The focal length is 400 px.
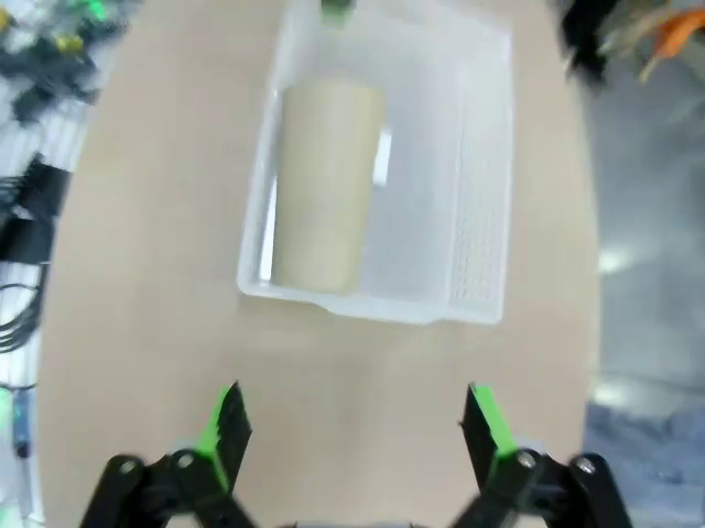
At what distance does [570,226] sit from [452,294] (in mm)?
196

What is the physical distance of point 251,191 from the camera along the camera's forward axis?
35.1 centimetres

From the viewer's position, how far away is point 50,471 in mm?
260

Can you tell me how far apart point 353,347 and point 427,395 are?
0.088 m

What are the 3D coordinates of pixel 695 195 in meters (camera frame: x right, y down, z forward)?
(2.300, -0.561, 1.950)

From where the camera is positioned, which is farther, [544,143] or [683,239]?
[683,239]

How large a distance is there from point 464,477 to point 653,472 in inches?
77.68

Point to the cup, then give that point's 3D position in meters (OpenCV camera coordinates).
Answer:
(326, 187), at (-0.019, -0.064, 0.276)

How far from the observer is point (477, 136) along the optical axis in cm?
42.3

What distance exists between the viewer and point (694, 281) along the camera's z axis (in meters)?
1.803

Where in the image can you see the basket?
[483,166]

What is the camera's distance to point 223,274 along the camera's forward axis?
335mm

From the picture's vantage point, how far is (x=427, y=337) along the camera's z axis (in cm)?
37.5

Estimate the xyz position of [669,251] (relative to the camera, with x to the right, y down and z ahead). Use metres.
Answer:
(1.764, -0.152, 1.751)

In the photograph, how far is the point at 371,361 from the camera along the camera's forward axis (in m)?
0.358

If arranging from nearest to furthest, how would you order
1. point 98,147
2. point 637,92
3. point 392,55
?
point 98,147 → point 392,55 → point 637,92

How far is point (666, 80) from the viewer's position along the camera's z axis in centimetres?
206.4

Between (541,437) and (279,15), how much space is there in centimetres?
56.2

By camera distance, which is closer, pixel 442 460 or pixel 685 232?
pixel 442 460
